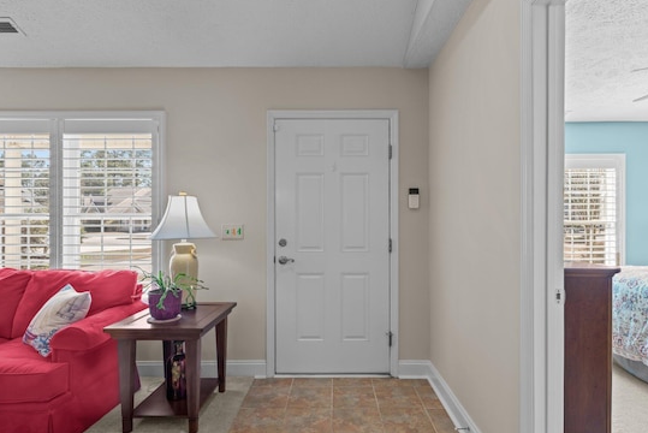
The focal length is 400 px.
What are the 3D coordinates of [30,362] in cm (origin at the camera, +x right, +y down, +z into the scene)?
(-158, 79, 218)

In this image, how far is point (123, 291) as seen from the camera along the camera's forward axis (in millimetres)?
2868

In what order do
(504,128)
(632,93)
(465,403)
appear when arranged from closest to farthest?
(504,128) → (465,403) → (632,93)

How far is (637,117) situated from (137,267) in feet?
18.3

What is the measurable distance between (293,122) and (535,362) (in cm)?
243

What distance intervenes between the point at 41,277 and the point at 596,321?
3474 mm

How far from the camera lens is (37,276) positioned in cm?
289

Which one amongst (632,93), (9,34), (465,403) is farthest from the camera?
(632,93)

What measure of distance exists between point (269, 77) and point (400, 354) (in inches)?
97.3

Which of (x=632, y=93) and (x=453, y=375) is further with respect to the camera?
(x=632, y=93)

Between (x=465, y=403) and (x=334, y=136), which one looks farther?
(x=334, y=136)

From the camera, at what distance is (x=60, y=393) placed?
218 centimetres

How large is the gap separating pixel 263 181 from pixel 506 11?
2.04 meters

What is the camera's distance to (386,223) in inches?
128

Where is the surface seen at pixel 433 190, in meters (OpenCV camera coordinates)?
(0.85, -0.20, 3.11)

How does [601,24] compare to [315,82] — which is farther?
[315,82]

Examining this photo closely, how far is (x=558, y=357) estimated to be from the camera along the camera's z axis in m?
1.56

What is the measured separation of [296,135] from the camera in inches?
129

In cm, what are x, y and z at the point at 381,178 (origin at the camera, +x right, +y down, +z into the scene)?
(47, -30, 325)

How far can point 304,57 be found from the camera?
10.3 feet

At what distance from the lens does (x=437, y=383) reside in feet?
9.56

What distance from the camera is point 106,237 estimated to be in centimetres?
323

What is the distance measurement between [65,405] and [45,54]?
8.26ft
